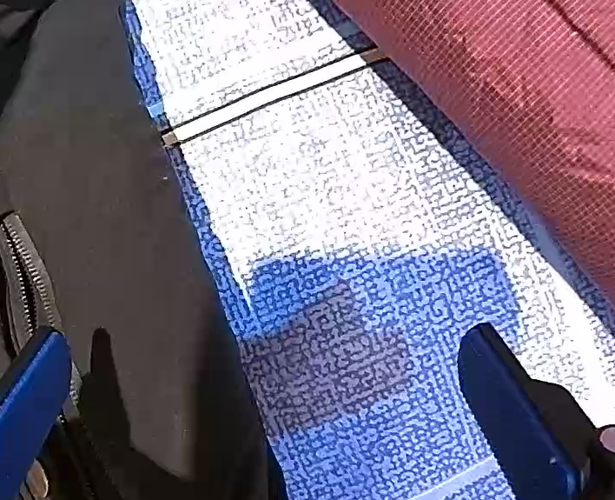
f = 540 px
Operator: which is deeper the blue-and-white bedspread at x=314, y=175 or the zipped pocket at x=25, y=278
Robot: the blue-and-white bedspread
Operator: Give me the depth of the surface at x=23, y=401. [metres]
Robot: 0.086 m
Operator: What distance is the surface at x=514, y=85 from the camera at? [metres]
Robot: 0.135 m
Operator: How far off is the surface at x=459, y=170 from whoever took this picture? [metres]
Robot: 0.186 m
